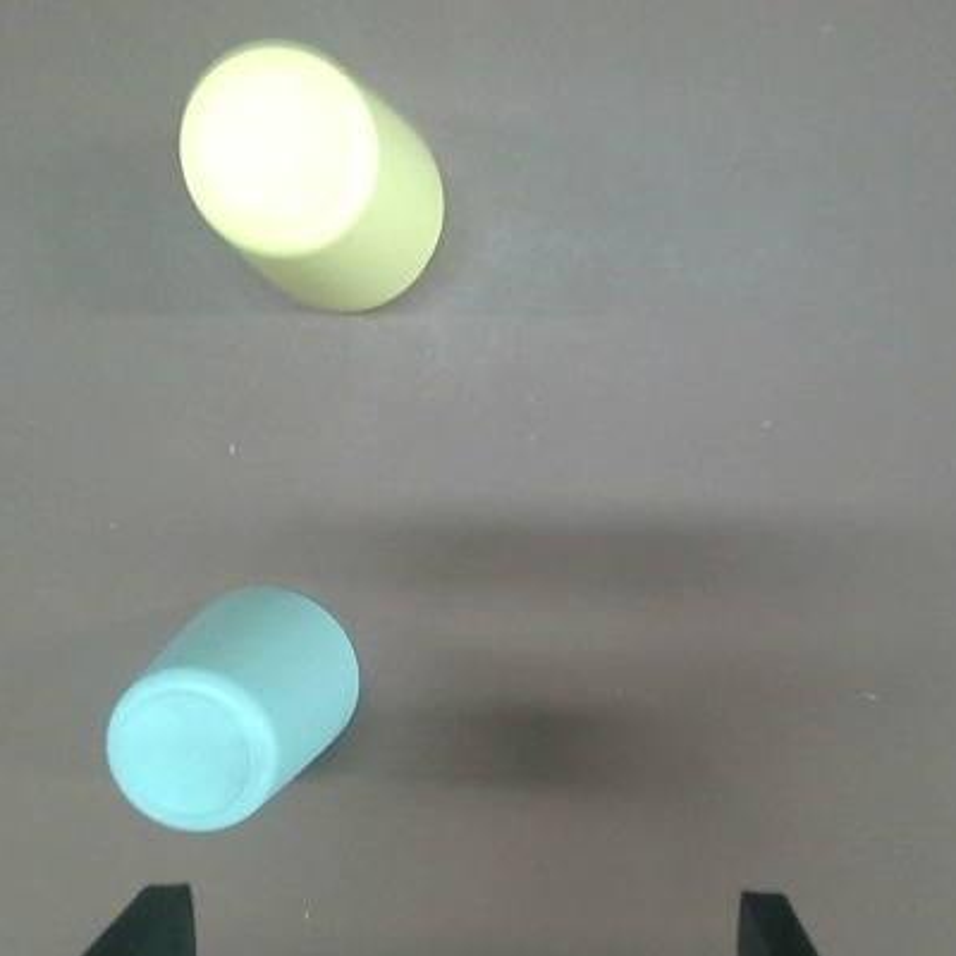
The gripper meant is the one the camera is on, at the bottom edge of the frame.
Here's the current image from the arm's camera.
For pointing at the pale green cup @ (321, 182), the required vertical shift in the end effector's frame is up.
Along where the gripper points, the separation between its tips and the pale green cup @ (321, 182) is 11.6 centimeters.
